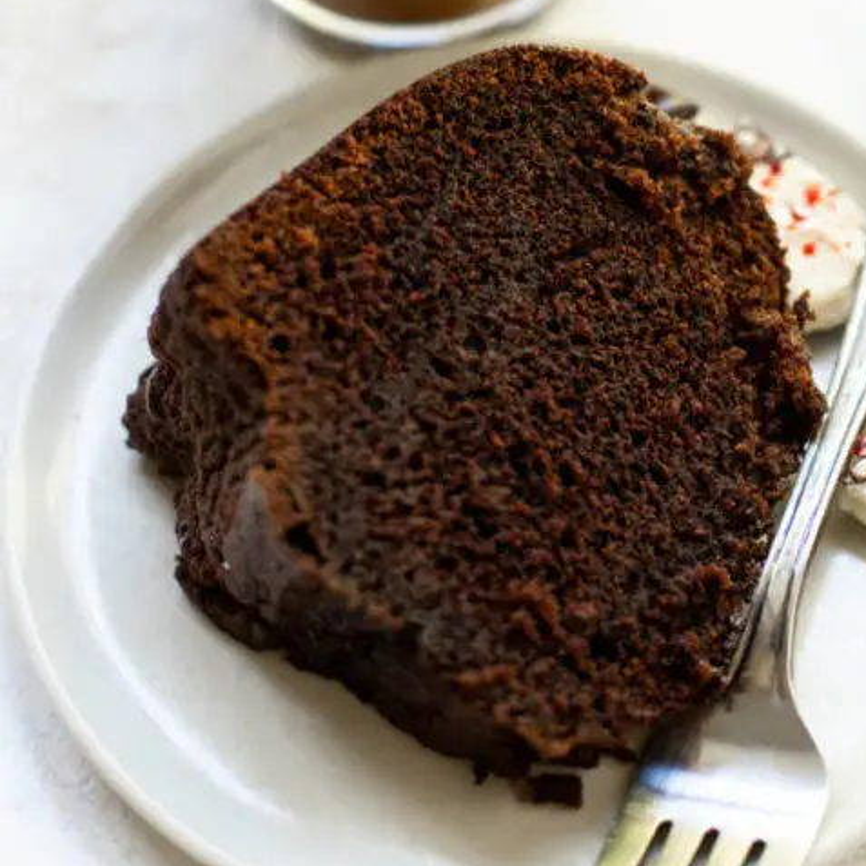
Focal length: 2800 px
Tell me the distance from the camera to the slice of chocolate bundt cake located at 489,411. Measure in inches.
about 15.8 inches

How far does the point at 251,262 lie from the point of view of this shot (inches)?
about 15.6 inches

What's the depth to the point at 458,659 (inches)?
about 15.0 inches

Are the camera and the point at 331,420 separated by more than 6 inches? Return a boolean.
true

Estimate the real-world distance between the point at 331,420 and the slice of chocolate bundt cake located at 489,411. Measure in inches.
about 0.9 inches

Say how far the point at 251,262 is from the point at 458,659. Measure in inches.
about 2.5 inches

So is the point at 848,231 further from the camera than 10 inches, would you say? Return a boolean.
true

